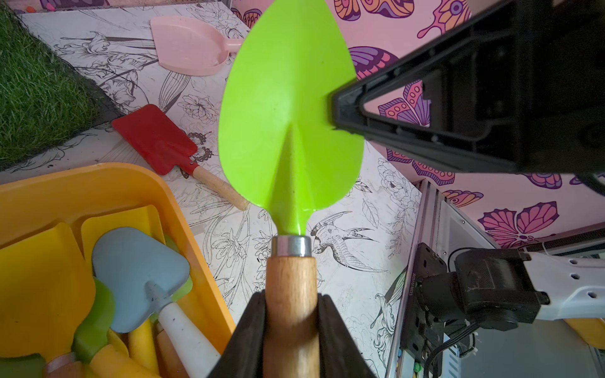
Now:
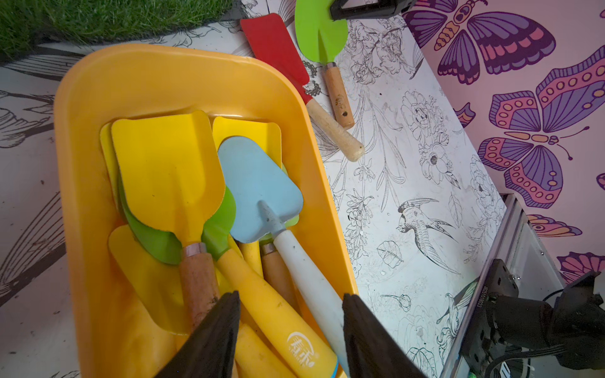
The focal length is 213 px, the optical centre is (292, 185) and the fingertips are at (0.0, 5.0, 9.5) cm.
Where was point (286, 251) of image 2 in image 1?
[168, 326]
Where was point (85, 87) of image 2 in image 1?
out of view
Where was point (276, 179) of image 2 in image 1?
[160, 256]
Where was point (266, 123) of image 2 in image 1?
[145, 207]
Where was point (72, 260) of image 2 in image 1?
out of view
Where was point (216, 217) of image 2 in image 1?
[90, 319]
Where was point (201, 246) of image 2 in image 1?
[67, 357]
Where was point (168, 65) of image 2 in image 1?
[13, 197]
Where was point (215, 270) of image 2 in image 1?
[86, 374]
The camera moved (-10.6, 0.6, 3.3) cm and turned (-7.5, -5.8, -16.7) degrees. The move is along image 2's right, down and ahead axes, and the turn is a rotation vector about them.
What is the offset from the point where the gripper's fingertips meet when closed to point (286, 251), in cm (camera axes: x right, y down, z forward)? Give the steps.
In image 1: (168, 326)
Lens distortion: small
Corrected for the turn = (168, 326) rotated by (7.5, 5.8, 16.7) degrees = (175, 250)
Shift in x = 175 - 286 = -111 px
Pixels from centre = 175 - 292 = -117 px
Depth = (focal length × move right - pixels from centre × move ahead) / shift = (213 × (-10.6) - (-117) × 3.3) / (-111) = (-2257.8 - (-386.1)) / (-111) = -1871.7 / (-111) = 16.9 cm
Right of the camera ≈ -0.5 cm
Down from the camera ≈ 4.9 cm
From the fingertips = (right, down, depth) - fingertips = (-0.5, 4.9, 16.9) - (0.0, 5.0, 9.5) = (-0.5, -0.1, 7.4) cm
Between the fingers? no
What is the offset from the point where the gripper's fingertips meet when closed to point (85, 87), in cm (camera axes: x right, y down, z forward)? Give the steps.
In image 1: out of view, so can't triangulate
Depth ≈ 12.6 cm
Right of the camera ≈ -12.3 cm
Down from the camera ≈ -5.5 cm
From the fingertips = (right, down, depth) - fingertips = (-12.3, -5.5, 12.6) - (0.0, 5.0, 9.5) = (-12.3, -10.5, 3.1) cm
Between the fingers? no
